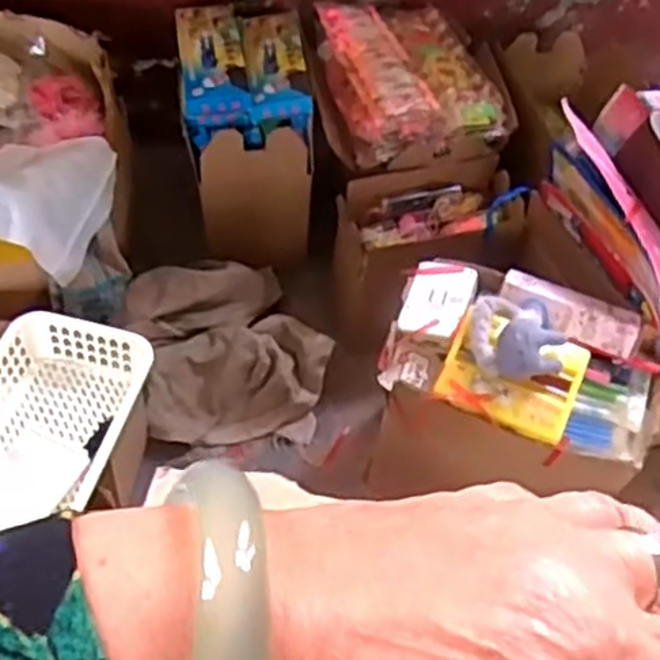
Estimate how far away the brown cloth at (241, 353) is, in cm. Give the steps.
Opposite edges: (145, 338), (332, 339)
Actual size ≈ 21.2 cm
Size in pixels = √((332 - 145)² + (339 - 338)²) = 187 px
Focal length ≈ 860 px
Depth = focal length × actual size / size in pixels = 860 × 21.2 / 187 = 97.5 cm
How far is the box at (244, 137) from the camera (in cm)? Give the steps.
Opposite edges: (229, 5), (245, 263)
Actual size ≈ 31.8 cm
Size in pixels = √((245 - 229)² + (263 - 5)²) = 258 px
Depth = focal length × actual size / size in pixels = 860 × 31.8 / 258 = 106.0 cm
